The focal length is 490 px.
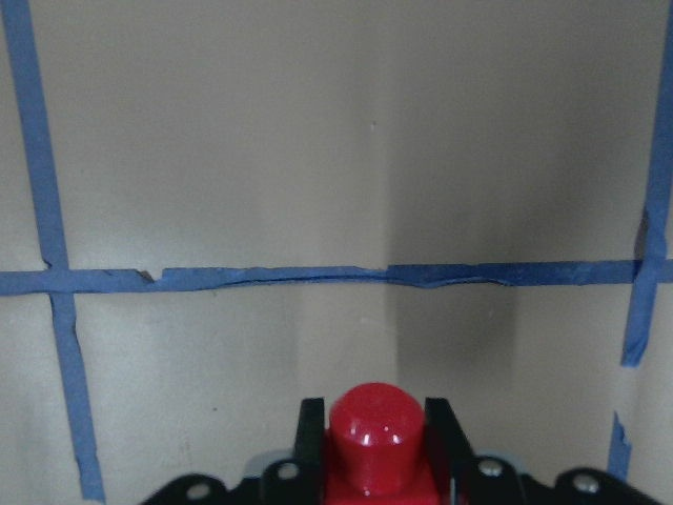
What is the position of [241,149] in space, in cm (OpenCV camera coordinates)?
(-3.6, -3.8, 18.1)

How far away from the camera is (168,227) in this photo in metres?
0.188

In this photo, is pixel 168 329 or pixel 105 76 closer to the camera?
pixel 105 76

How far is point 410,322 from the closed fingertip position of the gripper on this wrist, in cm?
5.3

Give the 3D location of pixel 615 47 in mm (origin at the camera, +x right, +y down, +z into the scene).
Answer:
(99, -73, 174)

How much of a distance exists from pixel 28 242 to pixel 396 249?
0.468 ft

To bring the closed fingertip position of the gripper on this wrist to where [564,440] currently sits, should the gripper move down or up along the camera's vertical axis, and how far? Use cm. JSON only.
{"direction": "down", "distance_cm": 2.6}

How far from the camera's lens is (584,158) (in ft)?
0.605

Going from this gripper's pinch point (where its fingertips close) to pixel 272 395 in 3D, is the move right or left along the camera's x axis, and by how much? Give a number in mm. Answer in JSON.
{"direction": "left", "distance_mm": 40}

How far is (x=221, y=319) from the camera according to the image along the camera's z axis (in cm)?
19.8

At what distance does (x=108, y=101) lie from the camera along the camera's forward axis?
17.6cm

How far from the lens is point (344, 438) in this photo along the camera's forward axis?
12.9 cm

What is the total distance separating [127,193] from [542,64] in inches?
6.27

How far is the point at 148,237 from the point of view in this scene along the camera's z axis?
0.189m

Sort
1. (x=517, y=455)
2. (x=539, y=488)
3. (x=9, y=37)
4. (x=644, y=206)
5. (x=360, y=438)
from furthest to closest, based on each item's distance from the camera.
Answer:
(x=517, y=455) > (x=644, y=206) > (x=9, y=37) > (x=360, y=438) > (x=539, y=488)

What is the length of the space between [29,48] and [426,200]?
0.498 feet

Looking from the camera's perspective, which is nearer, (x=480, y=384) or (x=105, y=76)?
(x=105, y=76)

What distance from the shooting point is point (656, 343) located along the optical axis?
8.07 inches

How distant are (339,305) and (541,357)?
0.088m

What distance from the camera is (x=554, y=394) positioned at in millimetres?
210

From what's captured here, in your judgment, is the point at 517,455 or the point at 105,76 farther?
the point at 517,455

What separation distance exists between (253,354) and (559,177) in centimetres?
14.0

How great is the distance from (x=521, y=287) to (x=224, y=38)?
14.7 cm

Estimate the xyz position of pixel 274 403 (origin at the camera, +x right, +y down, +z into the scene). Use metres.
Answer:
(-0.027, 0.064, 0.209)

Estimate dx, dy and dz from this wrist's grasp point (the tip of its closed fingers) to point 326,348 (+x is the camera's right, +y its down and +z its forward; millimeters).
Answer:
(-17, -18, 42)

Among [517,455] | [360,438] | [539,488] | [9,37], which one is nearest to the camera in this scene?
[539,488]

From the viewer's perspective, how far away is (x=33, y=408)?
8.15 inches
